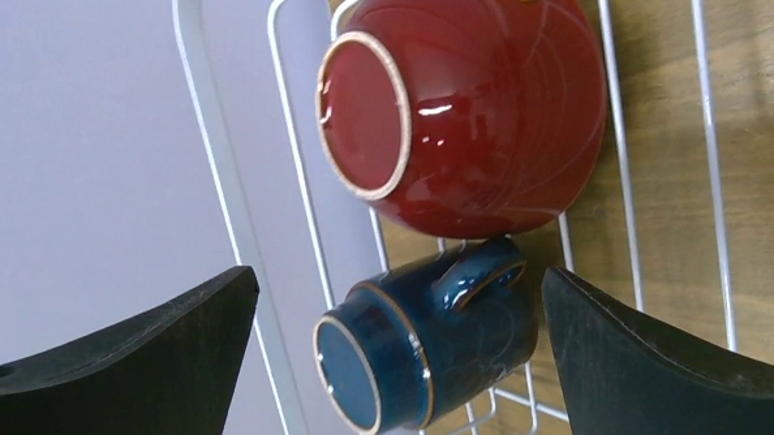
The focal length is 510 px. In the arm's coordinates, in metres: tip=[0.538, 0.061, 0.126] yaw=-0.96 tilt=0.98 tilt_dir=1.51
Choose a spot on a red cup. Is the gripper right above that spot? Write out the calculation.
Red cup: pixel (461, 100)
Where the gripper would land: (555, 218)
Error right in the image ~ -0.008 m
Error up in the image ~ 0.047 m
Image right, in the arm's axes = (cos(yaw), sin(yaw)) = (cos(-0.96), sin(-0.96)) = (0.574, -0.819)
Image up, in the arm's axes = (-sin(yaw), cos(yaw)) = (0.819, 0.574)
Move = error right * image right + error up * image up = -0.008 * (0.574, -0.819) + 0.047 * (0.819, 0.574) = (0.034, 0.034) m
New position = tip + move = (0.538, 0.061) + (0.034, 0.034) = (0.572, 0.095) m
Length of the move = sqrt(0.034**2 + 0.034**2) = 0.048 m
Lined up (within 0.02 m)? 0.048 >= 0.02, so no
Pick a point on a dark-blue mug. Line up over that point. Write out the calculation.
Dark-blue mug: pixel (424, 335)
Where the gripper would land: (555, 218)
Error right in the image ~ -0.018 m
Error up in the image ~ -0.039 m
Image right, in the arm's axes = (cos(yaw), sin(yaw)) = (cos(-0.96), sin(-0.96)) = (0.574, -0.819)
Image up, in the arm's axes = (-sin(yaw), cos(yaw)) = (0.819, 0.574)
Move = error right * image right + error up * image up = -0.018 * (0.574, -0.819) + (-0.039) * (0.819, 0.574) = (-0.042, -0.008) m
New position = tip + move = (0.538, 0.061) + (-0.042, -0.008) = (0.496, 0.053) m
Length of the move = sqrt((-0.042)**2 + (-0.008)**2) = 0.043 m
Lined up before the move (within 0.02 m)? 0.043 >= 0.02, so no
